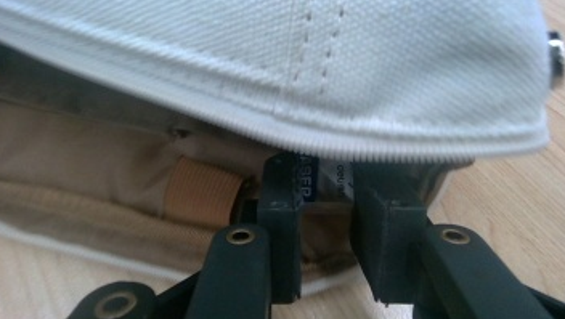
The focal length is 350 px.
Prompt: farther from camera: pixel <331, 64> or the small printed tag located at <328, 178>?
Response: the small printed tag located at <328, 178>

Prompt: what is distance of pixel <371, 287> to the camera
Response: 8 cm

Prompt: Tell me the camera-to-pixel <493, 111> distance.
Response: 6 cm

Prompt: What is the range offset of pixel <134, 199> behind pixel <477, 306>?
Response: 8 cm

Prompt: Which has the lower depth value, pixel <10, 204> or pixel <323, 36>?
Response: pixel <323, 36>

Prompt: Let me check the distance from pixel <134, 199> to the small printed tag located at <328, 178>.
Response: 8 cm

